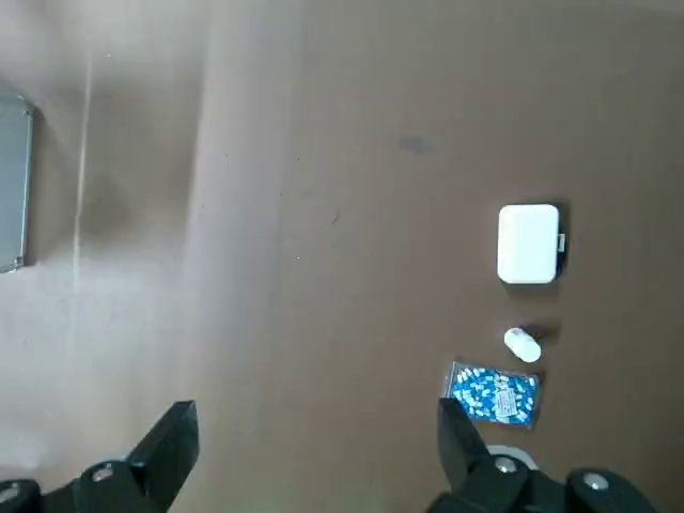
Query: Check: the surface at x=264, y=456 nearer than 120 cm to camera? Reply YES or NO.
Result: YES
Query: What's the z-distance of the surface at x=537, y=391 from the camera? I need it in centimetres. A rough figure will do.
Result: ~62 cm
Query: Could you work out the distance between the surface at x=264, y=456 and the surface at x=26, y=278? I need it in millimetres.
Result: ~458 mm
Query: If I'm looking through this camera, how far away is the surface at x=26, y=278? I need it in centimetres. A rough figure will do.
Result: ~62 cm
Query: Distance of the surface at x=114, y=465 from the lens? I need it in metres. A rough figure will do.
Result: ~0.10 m
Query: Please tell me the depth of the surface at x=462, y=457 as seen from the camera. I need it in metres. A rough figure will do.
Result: ~0.11 m
